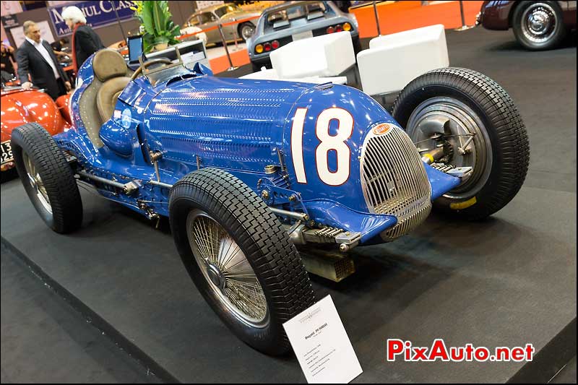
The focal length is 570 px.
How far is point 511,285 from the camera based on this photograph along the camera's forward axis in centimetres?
295

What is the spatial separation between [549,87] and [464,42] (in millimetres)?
3181

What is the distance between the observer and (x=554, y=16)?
24.0ft

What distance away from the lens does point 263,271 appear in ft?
8.09

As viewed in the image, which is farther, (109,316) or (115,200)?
(115,200)

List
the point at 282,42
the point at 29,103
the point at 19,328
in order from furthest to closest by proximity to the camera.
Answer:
the point at 282,42 > the point at 29,103 > the point at 19,328

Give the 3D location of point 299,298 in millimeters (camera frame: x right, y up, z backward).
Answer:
(46, -469, -2502)

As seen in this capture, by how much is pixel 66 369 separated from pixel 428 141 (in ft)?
8.34

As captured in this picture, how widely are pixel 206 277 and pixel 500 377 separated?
1567mm

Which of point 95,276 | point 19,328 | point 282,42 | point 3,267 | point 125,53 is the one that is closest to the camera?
point 19,328

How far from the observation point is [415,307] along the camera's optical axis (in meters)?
2.91

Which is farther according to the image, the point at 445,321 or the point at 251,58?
the point at 251,58

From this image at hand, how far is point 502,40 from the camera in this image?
8.48 metres

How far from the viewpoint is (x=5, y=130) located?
7.20 m

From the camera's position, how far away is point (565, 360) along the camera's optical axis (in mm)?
2645

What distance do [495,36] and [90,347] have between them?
7.85m

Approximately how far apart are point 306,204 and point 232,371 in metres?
0.92

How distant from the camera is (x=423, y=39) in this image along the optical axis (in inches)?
220

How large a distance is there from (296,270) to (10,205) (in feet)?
15.9

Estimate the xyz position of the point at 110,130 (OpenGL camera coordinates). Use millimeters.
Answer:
(-1360, 472, -4305)

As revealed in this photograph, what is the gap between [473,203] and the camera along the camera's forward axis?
3.58m

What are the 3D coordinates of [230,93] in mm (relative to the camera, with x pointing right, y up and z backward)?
(-365, 614, -3512)

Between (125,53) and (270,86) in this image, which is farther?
(125,53)
